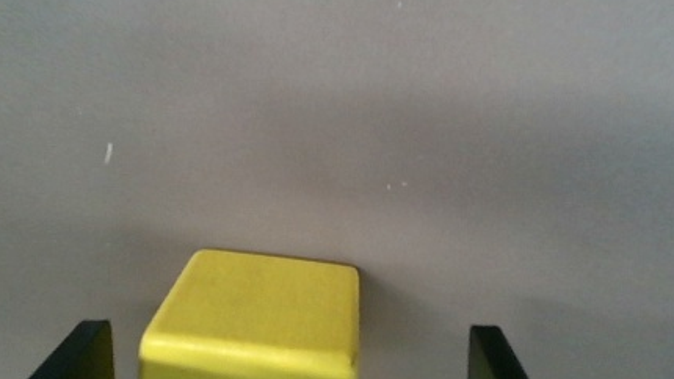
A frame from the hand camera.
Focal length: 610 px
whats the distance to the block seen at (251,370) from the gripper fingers My estimate: 3.1cm.
